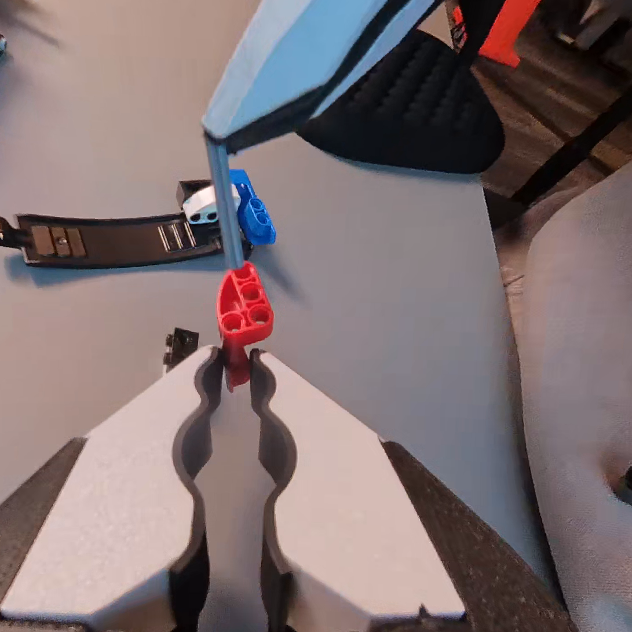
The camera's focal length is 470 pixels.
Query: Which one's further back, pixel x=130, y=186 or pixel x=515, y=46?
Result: pixel x=515, y=46
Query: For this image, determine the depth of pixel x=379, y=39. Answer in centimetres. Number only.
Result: 12.9
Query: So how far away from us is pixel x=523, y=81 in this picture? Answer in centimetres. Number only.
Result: 259.9
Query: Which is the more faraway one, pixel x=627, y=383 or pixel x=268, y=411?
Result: pixel x=627, y=383
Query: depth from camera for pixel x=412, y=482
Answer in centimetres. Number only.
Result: 8.6
